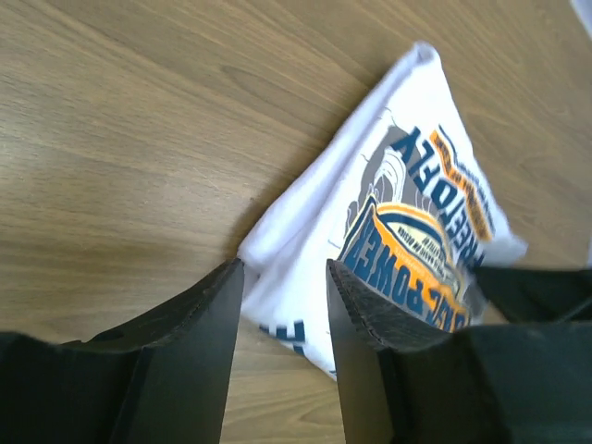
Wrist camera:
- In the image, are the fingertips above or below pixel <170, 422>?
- Above
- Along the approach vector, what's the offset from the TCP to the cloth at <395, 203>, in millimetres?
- 99 millimetres
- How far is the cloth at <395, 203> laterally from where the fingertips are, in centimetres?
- Right 7.7 centimetres
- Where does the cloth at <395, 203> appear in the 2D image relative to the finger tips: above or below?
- Above
